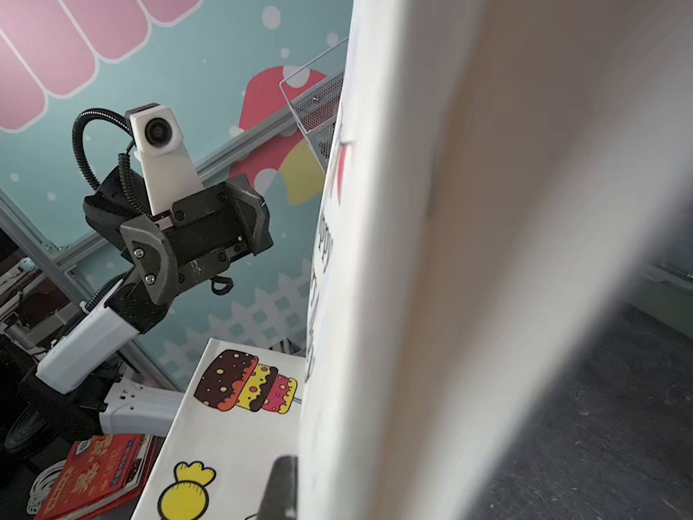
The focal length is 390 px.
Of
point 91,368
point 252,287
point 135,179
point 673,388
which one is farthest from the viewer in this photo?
point 252,287

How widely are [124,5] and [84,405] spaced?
569 millimetres

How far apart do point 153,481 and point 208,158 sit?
62.8cm

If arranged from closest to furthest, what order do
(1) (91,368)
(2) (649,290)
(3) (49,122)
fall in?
(1) (91,368) → (2) (649,290) → (3) (49,122)

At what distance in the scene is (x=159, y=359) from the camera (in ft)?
2.78

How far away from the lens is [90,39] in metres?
0.59

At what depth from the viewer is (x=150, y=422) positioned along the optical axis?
522mm

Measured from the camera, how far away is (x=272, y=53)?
26.28 inches

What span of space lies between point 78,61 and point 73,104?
0.07 meters

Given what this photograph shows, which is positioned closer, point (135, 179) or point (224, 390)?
point (224, 390)

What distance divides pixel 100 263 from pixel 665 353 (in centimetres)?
90.9

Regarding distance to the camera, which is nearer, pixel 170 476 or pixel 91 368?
pixel 170 476

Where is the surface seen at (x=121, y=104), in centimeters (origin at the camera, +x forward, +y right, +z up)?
(63.3, -39.0, 24.9)

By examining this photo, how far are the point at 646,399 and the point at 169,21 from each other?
83.1 cm

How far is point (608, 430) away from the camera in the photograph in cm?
51.1

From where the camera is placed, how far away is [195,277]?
1.076ft

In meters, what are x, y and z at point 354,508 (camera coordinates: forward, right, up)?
(0.070, 0.001, -0.041)

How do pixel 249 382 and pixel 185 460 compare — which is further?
pixel 249 382

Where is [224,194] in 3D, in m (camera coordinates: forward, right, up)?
(0.339, -0.110, 0.055)

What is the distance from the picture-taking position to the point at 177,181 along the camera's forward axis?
0.33 metres

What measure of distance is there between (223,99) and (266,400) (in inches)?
23.80

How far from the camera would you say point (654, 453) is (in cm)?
47.7

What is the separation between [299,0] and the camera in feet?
2.13
